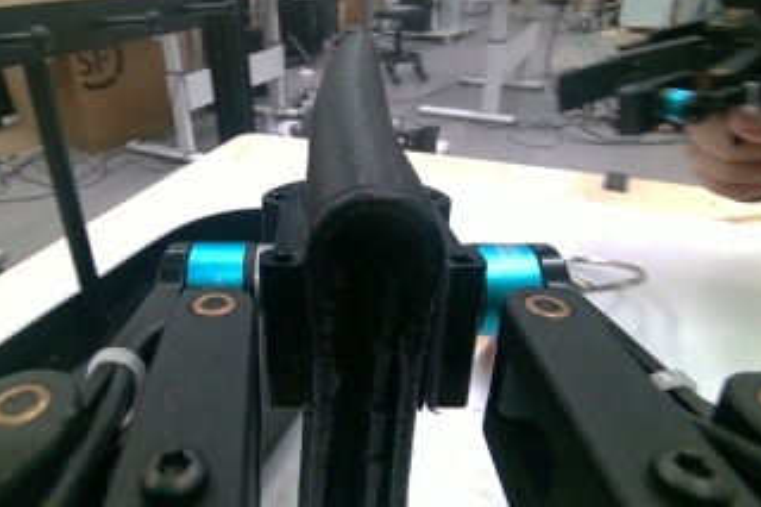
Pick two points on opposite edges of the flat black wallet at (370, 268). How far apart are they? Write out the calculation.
Physical size: about 2.0 cm
Endpoints: (306, 268), (449, 270)
Size in the image = sqrt((449 - 306)^2 + (270 - 268)^2) = 143 px
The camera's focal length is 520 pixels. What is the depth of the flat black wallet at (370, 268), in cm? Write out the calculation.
Distance = focal length * physical size / size in the image = 520 * 2.0 / 143 = 7.3 cm
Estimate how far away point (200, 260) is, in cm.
9.0
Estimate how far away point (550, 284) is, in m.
0.086
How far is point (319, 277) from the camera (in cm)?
7.3
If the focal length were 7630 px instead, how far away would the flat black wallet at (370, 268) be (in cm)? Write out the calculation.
Distance = focal length * physical size / size in the image = 7630 * 2.0 / 143 = 106.7 cm
